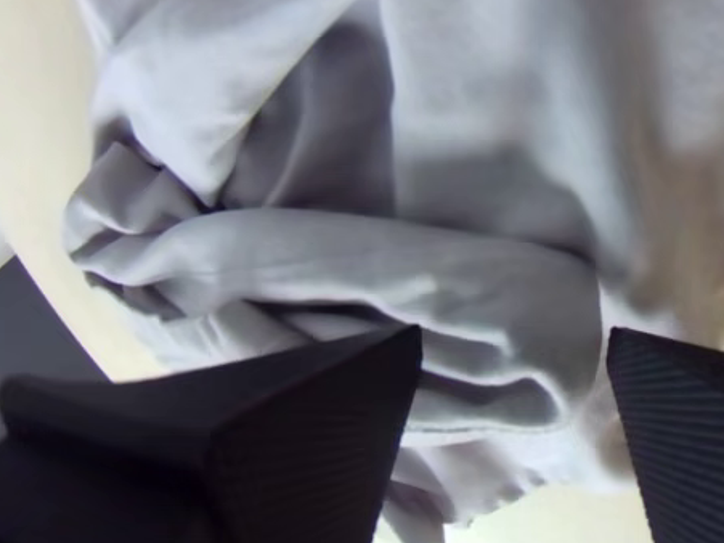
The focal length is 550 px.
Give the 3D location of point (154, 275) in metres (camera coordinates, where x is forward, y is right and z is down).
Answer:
(0.208, -0.083, 0.004)

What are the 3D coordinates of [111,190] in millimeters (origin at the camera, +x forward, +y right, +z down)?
(208, -104, -29)

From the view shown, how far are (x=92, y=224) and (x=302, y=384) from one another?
18.5 centimetres

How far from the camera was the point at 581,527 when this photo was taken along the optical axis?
0.270m

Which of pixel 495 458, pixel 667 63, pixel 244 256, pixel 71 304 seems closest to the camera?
pixel 667 63

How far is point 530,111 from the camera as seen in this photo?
0.096 m

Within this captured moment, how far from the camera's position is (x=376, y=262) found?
0.419 feet

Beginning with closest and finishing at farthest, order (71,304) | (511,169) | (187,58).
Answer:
1. (511,169)
2. (187,58)
3. (71,304)

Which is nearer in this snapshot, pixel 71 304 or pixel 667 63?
pixel 667 63

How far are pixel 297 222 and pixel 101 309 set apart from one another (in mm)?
446

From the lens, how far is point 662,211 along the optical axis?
9.2cm

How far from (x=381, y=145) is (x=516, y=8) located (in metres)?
0.064

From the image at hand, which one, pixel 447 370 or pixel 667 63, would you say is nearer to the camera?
pixel 667 63

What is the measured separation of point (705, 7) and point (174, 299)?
0.639 ft

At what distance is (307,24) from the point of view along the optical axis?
0.352 ft

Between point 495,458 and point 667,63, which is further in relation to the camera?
point 495,458

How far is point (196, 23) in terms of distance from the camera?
12.1cm

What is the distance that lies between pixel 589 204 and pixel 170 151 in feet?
0.421

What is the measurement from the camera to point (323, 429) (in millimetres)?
72

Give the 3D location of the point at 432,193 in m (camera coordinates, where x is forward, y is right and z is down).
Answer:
(0.126, 0.016, -0.018)

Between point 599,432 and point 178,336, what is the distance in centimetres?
14.3

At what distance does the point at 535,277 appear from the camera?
0.106 meters

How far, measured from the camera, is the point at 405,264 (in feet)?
0.398
